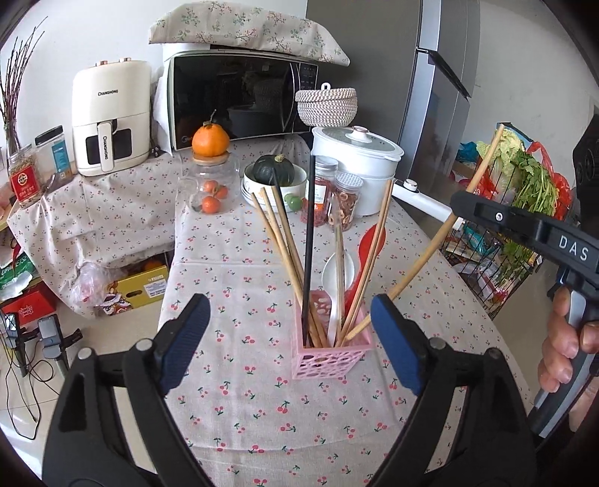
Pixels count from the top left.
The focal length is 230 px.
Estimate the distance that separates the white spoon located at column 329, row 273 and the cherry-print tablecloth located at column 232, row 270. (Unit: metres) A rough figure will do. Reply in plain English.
My estimate is 0.20 meters.
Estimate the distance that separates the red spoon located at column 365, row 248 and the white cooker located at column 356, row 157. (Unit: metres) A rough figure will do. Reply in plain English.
My estimate is 0.28 meters.
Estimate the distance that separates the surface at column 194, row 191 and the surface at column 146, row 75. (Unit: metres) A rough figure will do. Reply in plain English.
My estimate is 0.36 meters.
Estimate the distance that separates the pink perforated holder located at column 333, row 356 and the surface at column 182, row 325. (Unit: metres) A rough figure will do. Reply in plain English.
My estimate is 0.17 meters.
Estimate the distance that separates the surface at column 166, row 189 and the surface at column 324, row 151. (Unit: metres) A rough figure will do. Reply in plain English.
My estimate is 0.43 meters.
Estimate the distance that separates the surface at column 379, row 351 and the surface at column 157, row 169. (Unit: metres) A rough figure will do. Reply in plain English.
My estimate is 0.63 meters.
